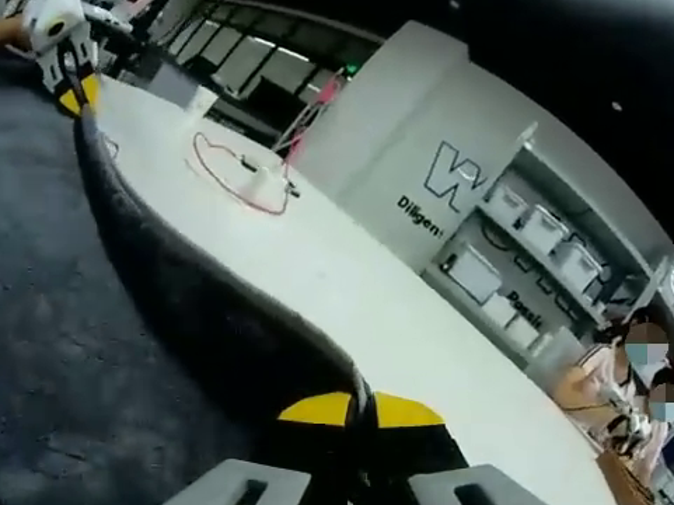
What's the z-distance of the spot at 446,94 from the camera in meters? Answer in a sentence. It's roughly 2.37 meters from the lens.
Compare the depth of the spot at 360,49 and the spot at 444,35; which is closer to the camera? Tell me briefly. The spot at 444,35, I think.
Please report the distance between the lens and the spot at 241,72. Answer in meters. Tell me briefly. Estimated at 3.94 meters.
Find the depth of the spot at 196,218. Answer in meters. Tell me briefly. 0.28 meters, roughly.
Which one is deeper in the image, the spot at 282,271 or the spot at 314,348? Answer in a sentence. That's the spot at 282,271.
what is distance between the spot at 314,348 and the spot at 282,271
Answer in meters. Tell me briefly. Looks like 0.20 meters.
